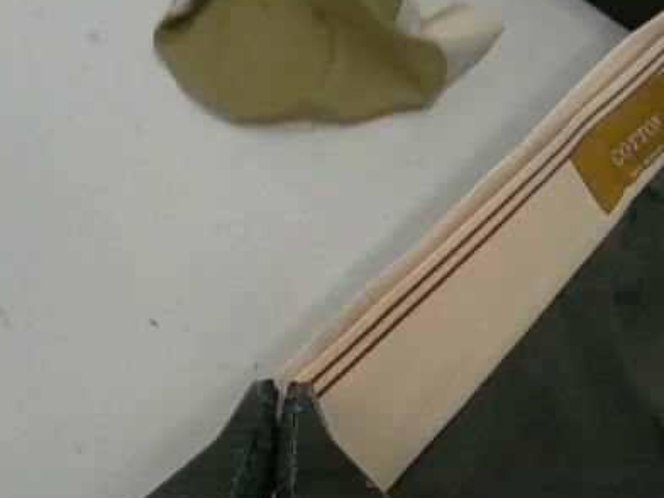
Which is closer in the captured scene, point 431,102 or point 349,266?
point 349,266

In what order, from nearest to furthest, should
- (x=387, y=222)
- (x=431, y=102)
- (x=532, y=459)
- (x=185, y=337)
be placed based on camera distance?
1. (x=532, y=459)
2. (x=185, y=337)
3. (x=387, y=222)
4. (x=431, y=102)

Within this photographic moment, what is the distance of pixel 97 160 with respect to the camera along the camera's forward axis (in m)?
0.43

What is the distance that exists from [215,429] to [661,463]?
0.714 feet

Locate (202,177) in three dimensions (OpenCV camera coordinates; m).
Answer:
(-0.084, -0.046, 0.428)

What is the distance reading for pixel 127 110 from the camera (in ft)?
1.49

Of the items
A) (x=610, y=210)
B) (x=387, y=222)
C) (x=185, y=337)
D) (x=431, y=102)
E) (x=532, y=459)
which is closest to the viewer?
(x=610, y=210)

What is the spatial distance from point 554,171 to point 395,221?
0.705 feet

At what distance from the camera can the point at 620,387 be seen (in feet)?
0.90

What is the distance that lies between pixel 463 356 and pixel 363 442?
1.50 inches

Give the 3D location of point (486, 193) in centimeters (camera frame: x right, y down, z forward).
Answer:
(4.3, -1.5, 18.4)

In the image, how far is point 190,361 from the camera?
371mm

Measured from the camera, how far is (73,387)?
1.197 feet

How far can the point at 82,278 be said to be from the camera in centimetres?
39.6

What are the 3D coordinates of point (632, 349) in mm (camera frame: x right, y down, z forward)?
(129, 43, 283)

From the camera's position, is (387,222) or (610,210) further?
(387,222)

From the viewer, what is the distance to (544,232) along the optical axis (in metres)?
0.19

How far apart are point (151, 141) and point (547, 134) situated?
30.7cm

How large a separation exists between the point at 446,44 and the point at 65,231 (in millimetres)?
285

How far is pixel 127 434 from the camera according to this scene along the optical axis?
35.3cm

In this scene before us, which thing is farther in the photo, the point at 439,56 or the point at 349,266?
the point at 439,56

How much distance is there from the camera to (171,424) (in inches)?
13.97

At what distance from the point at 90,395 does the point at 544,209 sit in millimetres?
276
